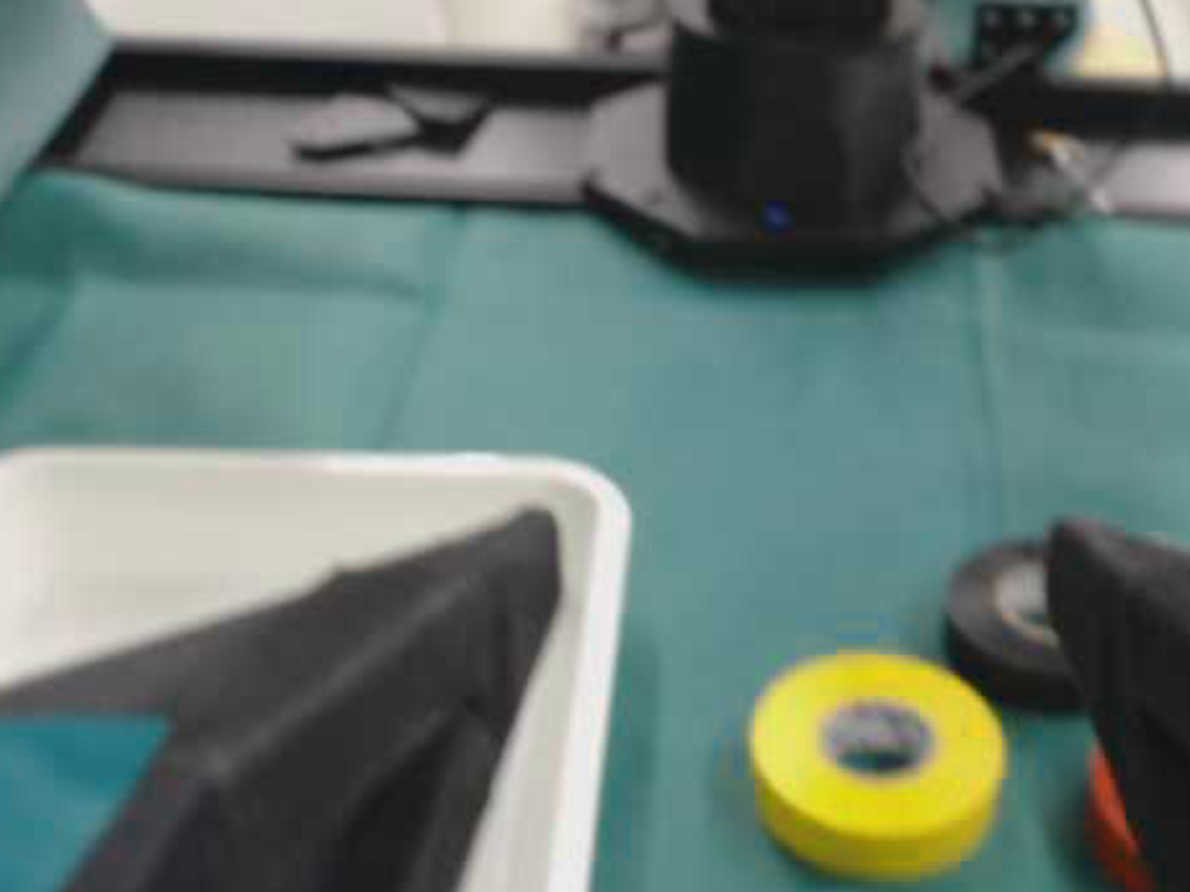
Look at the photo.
the yellow roll width across (mm) ... 73
range to the yellow roll (mm) ... 502
